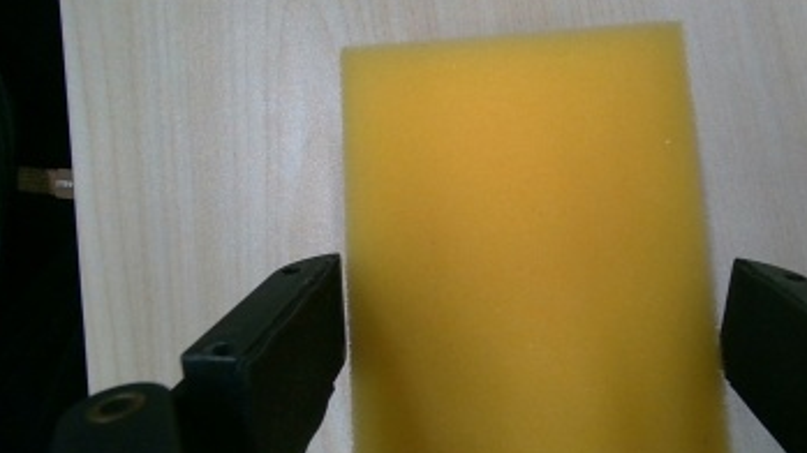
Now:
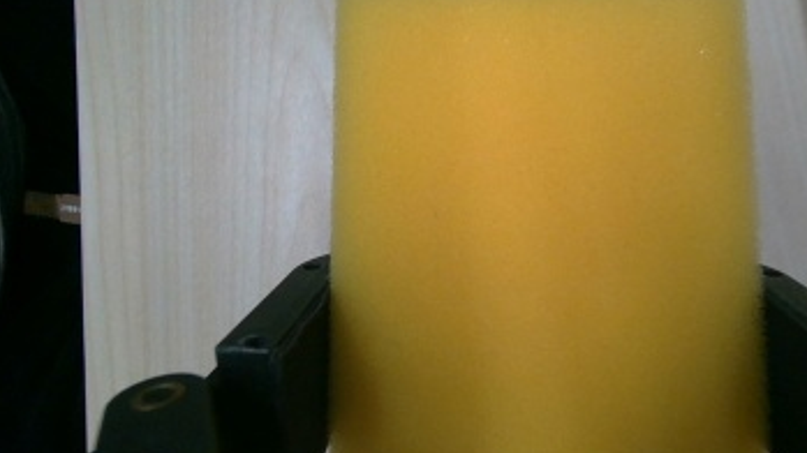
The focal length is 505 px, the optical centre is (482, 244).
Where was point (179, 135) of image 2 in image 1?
[177, 74]
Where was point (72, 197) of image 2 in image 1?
[67, 173]
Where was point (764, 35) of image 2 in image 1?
out of view
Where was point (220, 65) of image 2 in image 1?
out of view
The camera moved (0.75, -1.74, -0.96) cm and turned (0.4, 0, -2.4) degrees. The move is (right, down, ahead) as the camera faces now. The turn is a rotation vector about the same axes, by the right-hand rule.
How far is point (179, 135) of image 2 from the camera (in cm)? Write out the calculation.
Match in image 1: (177, 74)
Lens distortion: small
With the camera's turn undone = (177, 74) rotated by (-0.4, 0, 2.4) degrees = (185, 65)
Shift in y = 65 - 135 = -70 px
Pixels from centre = 65 - 244 = -179 px
Depth = (focal length * move down - pixels from centre * move ahead) / shift = (505 * (-1.74) - (-179) * (-0.96)) / (-70) = (-878.7 - 171.84) / (-70) = -1050.54 / (-70) = 15.0 cm
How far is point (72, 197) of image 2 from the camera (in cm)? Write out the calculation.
Match in image 1: (67, 173)
Lens distortion: small
With the camera's turn undone = (67, 173) rotated by (-0.4, 0, 2.4) degrees = (71, 159)
Shift in y = 159 - 197 = -38 px
Pixels from centre = 159 - 244 = -85 px
Depth = (focal length * move down - pixels from centre * move ahead) / shift = (505 * (-1.74) - (-85) * (-0.96)) / (-38) = (-878.7 - 81.6) / (-38) = -960.3 / (-38) = 25.3 cm
